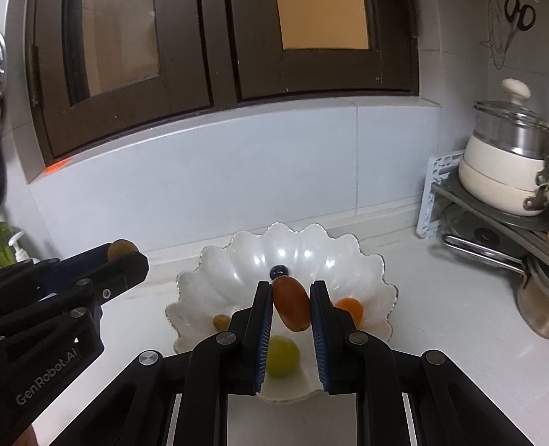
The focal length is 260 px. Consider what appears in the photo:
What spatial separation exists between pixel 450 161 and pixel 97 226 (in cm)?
62.7

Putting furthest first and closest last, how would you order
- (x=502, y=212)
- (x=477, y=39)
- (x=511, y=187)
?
(x=477, y=39), (x=502, y=212), (x=511, y=187)

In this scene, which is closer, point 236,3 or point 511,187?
point 511,187

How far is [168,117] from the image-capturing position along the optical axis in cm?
38.0

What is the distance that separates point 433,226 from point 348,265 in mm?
218

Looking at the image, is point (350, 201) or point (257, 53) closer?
point (257, 53)

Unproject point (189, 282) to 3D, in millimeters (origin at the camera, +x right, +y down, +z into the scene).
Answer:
(-123, 85, 352)

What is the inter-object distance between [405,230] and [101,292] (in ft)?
1.71

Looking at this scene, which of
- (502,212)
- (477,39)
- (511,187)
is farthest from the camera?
(477,39)

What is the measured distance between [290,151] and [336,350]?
1.128ft

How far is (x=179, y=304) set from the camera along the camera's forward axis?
31.6cm

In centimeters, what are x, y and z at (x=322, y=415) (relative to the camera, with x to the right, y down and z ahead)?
(4.9, 21.2, 22.3)

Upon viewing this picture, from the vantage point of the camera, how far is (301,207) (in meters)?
0.44

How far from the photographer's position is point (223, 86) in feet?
1.22

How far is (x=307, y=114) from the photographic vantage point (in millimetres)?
356

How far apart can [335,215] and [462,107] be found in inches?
13.99

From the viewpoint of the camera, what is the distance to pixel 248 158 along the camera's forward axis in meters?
0.38

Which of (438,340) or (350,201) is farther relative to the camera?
(350,201)

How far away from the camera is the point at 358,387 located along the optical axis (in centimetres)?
6.0

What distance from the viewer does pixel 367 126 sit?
38.0cm

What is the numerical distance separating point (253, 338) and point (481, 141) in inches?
15.63

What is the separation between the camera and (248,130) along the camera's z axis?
35.4 centimetres

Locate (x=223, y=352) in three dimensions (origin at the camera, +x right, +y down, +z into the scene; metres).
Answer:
(-0.016, 0.039, 0.070)
